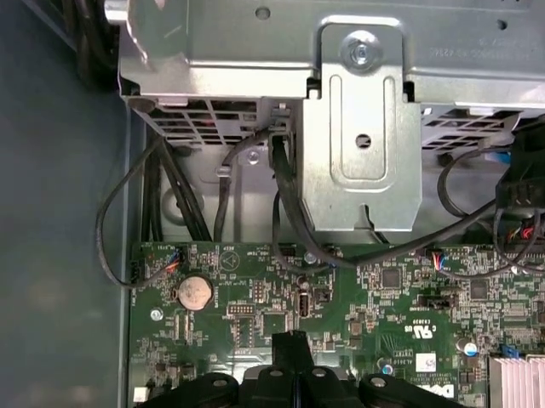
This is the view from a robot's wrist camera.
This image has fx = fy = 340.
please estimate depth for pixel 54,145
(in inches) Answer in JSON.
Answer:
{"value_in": 5.3}
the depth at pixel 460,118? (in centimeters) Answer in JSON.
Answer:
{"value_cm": 15.9}
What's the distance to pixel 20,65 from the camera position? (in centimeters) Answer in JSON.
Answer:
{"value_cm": 11.4}
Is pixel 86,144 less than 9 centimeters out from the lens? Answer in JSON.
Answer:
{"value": false}
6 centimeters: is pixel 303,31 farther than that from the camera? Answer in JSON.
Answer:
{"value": true}
